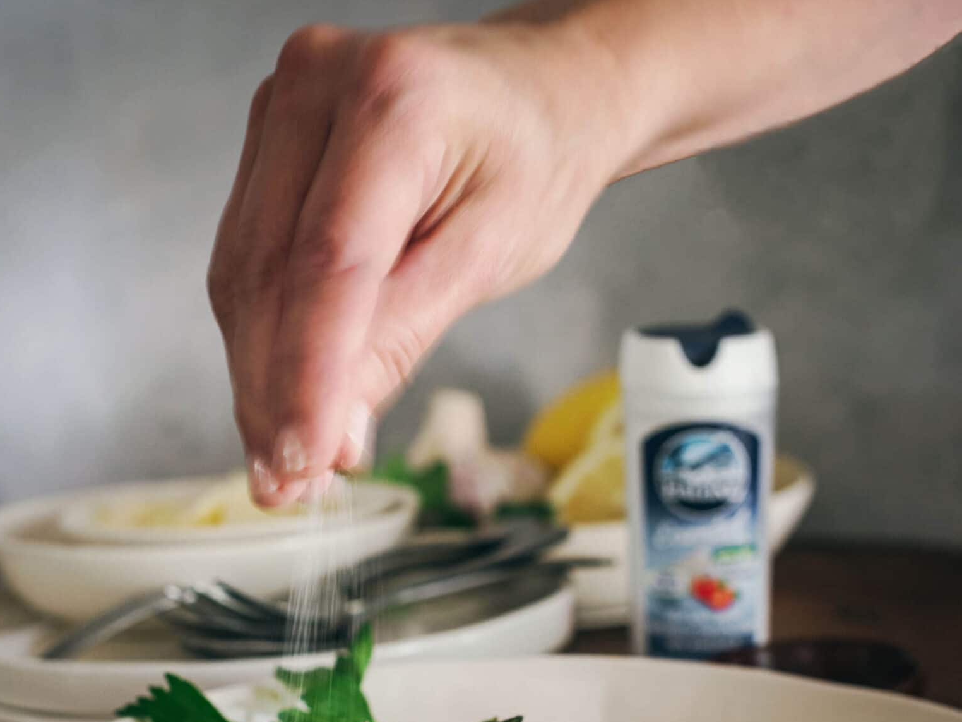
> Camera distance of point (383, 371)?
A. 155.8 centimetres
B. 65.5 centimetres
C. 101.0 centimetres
B.
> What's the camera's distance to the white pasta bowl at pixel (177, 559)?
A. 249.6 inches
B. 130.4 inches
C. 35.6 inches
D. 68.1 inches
C.
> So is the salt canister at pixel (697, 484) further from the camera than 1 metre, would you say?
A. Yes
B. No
B.
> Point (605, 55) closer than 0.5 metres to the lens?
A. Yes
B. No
B.
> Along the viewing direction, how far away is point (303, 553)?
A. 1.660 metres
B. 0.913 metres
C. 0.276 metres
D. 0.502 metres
B.
